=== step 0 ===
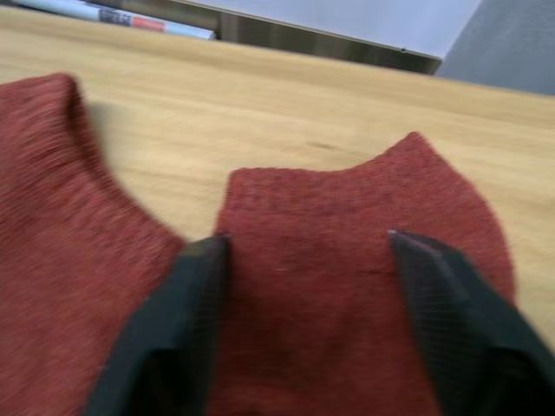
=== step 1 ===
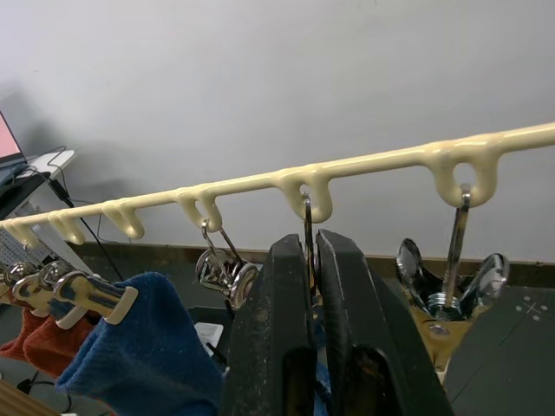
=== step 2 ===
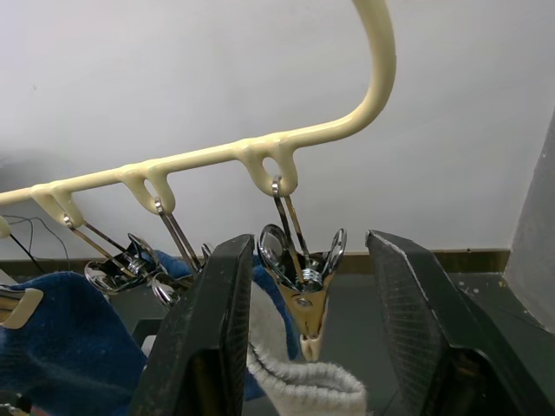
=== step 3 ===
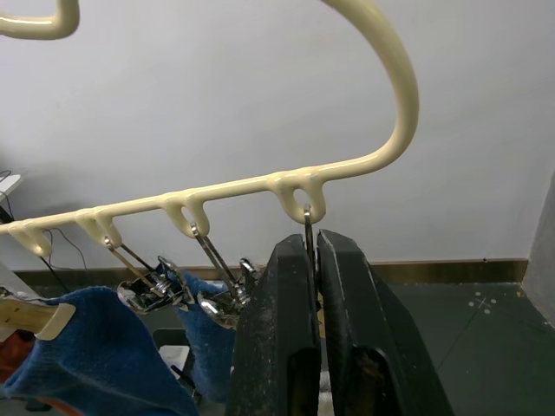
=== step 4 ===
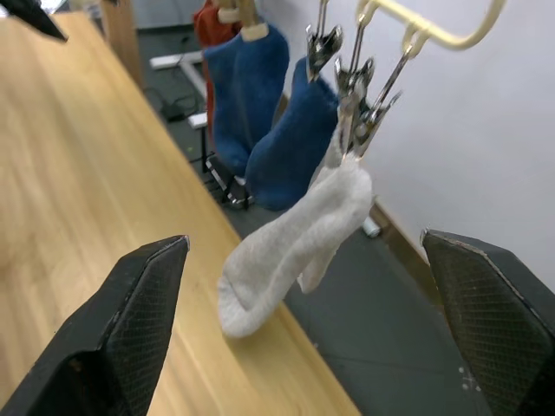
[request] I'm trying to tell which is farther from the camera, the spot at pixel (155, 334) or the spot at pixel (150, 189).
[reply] the spot at pixel (150, 189)
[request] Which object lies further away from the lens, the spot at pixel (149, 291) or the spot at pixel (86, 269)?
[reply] the spot at pixel (86, 269)
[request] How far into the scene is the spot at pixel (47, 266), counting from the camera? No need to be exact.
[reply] 32 cm
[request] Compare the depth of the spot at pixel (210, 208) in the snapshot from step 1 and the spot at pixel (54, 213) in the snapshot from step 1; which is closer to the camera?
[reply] the spot at pixel (210, 208) in the snapshot from step 1
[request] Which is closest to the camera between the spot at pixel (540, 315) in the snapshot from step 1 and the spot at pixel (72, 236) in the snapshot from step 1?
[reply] the spot at pixel (72, 236) in the snapshot from step 1
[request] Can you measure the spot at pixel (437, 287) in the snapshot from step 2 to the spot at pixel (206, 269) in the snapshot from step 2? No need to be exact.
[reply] 5 cm
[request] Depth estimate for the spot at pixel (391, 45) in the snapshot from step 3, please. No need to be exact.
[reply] 8 cm
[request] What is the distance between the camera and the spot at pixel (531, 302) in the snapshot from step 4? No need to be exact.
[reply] 6 cm
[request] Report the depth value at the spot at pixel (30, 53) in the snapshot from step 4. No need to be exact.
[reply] 51 cm
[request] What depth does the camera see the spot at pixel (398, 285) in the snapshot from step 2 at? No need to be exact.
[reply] 8 cm
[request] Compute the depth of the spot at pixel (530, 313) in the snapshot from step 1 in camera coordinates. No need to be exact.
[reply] 92 cm
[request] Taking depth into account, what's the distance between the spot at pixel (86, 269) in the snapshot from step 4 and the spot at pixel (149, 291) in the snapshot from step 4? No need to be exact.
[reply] 30 cm
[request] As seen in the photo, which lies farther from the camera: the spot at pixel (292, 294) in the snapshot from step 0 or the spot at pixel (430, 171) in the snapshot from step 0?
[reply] the spot at pixel (430, 171) in the snapshot from step 0
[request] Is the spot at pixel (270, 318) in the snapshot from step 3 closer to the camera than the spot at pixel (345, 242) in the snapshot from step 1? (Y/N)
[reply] Y
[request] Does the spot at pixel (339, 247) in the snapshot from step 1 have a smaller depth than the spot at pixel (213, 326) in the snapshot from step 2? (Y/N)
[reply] N
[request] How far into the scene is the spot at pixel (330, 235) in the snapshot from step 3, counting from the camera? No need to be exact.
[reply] 9 cm
